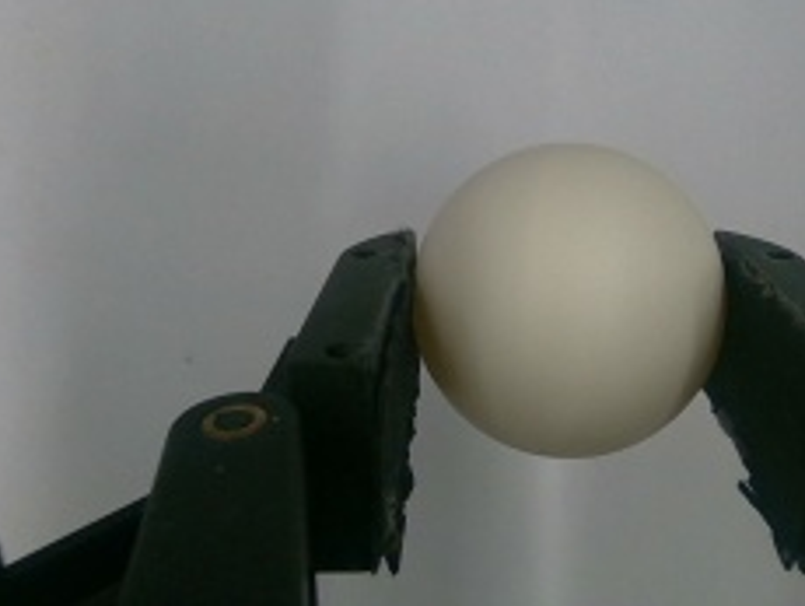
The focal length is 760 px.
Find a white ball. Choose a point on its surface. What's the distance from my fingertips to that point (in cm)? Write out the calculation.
Where the fingertips would meet: at (561, 296), depth ≈ 11.4 cm
White ball: at (565, 271), depth ≈ 7.6 cm
Forward = object depth - fingertip depth = 7.6 - 11.4 = -3.8 cm
Right of the fingertips ≈ -0.3 cm
Down from the fingertips ≈ -0.5 cm
Straight-line distance = sqrt(forward^2 + right^2 + down^2) = sqrt((-3.8)^2 + (-0.3)^2 + (-0.5)^2) = 3.8 cm
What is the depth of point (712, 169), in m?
0.18
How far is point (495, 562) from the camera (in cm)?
17.3
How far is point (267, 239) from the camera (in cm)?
18.1
